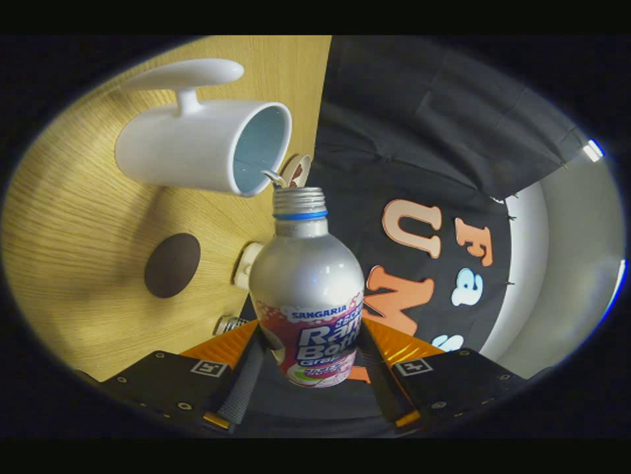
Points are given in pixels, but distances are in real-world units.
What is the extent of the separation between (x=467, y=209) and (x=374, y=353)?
3.546ft

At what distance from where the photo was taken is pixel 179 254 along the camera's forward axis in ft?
0.755

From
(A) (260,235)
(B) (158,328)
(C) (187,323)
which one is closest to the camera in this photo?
(B) (158,328)

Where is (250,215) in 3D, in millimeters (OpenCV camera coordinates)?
(-134, -52, 433)

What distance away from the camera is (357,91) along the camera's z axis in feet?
2.049

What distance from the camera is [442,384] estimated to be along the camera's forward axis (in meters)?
0.051

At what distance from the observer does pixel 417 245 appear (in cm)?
84.4

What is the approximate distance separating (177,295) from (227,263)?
6.20 inches

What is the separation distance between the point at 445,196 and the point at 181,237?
1.030 m

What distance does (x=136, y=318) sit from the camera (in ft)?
0.528

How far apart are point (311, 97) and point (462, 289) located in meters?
1.024

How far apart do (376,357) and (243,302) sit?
0.581m

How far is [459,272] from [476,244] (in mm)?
197

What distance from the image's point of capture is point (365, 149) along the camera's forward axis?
2.795 feet

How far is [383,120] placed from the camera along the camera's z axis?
28.37 inches

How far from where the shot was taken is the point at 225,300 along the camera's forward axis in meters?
0.440

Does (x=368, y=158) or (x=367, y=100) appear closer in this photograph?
(x=367, y=100)

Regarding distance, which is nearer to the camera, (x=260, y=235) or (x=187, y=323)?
(x=187, y=323)

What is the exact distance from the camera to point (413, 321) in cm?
76.1

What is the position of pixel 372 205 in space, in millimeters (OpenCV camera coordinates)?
(243, -157, 889)

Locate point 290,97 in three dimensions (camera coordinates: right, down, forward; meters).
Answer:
(-0.048, -0.327, 0.349)

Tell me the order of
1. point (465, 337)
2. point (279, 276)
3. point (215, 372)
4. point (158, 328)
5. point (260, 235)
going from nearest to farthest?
point (215, 372), point (279, 276), point (158, 328), point (260, 235), point (465, 337)
